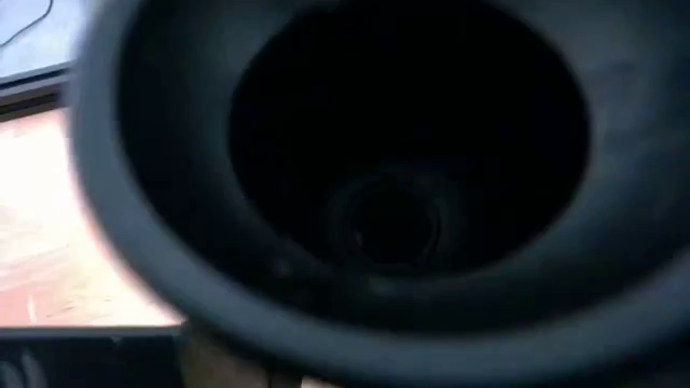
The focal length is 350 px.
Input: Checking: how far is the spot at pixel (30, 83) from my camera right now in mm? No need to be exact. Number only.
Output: 253
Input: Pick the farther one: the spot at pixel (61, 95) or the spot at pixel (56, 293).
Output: spot at pixel (61, 95)
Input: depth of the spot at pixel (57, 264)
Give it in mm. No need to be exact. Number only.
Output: 204
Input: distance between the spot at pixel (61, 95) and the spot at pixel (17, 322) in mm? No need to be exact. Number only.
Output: 162
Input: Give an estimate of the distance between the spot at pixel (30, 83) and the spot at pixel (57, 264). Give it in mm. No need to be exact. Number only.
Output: 144
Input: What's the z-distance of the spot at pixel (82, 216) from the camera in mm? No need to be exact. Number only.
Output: 217
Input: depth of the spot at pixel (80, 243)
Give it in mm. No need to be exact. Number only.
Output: 209
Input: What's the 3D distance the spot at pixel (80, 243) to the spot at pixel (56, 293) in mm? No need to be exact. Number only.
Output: 30
